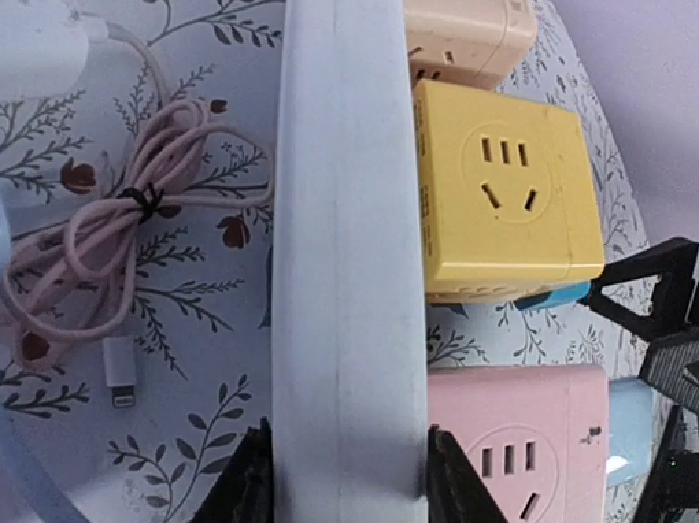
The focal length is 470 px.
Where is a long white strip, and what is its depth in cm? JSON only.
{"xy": [348, 349], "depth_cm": 8.3}
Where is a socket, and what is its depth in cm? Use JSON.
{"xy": [470, 21], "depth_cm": 14.4}
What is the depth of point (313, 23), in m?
0.106
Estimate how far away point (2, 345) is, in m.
0.101
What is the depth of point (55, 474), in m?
0.099
